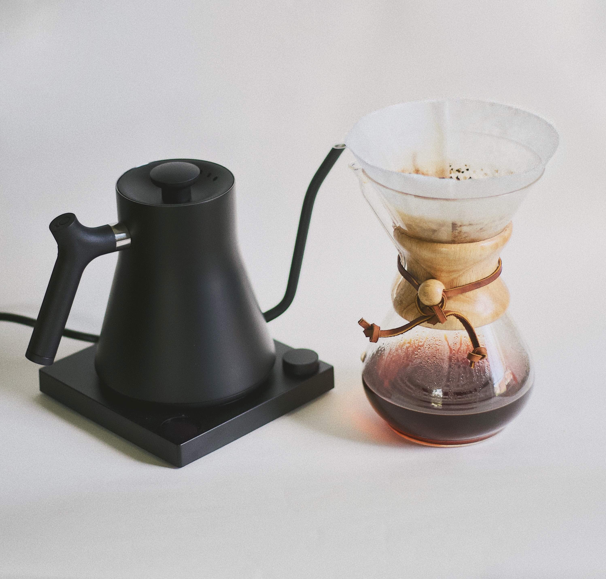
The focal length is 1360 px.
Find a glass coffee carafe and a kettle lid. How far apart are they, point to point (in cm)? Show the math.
Glass coffee carafe: pixel (448, 264), depth ≈ 93.3 cm
Kettle lid: pixel (175, 181), depth ≈ 95.7 cm
Offset across the image ≈ 19.9 cm
Depth offset = 95.7 − 93.3 = 2.4 cm
Total distance = √(offset across the image² + depth offset²) = √(19.9² + 2.4²) = 20.0 cm
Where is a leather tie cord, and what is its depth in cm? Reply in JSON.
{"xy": [436, 312], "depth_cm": 94.0}
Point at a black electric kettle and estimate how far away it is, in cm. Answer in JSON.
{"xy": [171, 288], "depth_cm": 98.1}
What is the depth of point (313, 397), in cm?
106.9
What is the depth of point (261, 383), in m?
1.045
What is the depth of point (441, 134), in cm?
99.8
